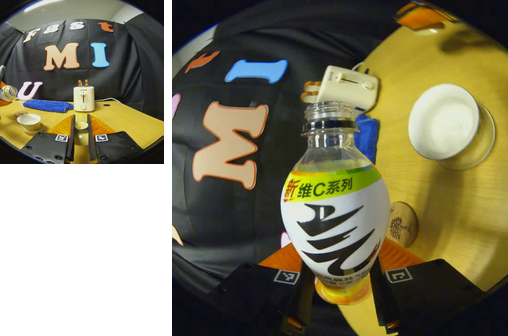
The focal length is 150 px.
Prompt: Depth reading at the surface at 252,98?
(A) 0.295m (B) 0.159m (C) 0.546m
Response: (C) 0.546m

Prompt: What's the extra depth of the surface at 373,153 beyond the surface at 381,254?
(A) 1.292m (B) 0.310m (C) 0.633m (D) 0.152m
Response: (B) 0.310m

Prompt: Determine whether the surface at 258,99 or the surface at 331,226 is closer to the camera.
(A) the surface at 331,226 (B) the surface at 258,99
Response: (A) the surface at 331,226

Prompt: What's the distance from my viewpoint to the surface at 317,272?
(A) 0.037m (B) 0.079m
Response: (B) 0.079m

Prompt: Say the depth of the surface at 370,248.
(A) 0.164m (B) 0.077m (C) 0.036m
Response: (B) 0.077m

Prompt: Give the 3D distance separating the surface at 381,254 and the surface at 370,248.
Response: 0.028m

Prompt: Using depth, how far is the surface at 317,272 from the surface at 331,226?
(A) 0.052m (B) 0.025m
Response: (A) 0.052m

